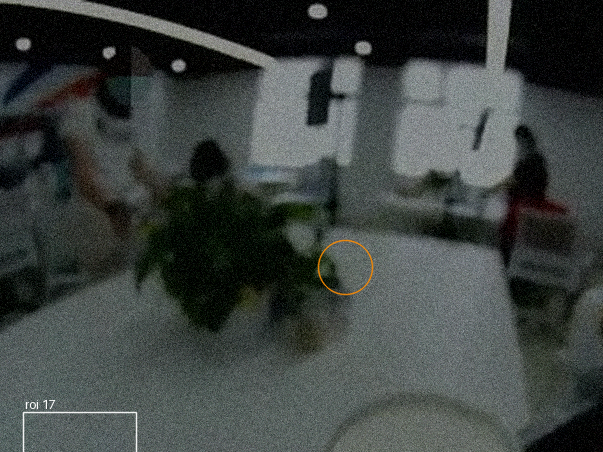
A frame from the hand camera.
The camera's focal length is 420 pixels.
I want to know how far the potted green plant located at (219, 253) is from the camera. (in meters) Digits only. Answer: 0.685
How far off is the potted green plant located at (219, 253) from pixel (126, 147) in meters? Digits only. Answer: 0.994
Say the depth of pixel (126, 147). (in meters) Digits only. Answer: 1.449
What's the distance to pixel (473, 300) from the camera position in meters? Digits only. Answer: 1.094
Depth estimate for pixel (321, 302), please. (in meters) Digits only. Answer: 0.796
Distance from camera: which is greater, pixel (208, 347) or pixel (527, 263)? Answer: pixel (527, 263)
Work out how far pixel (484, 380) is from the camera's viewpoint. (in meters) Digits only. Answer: 0.662
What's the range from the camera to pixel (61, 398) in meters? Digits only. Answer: 0.597
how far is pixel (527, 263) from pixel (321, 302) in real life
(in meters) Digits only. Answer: 2.066
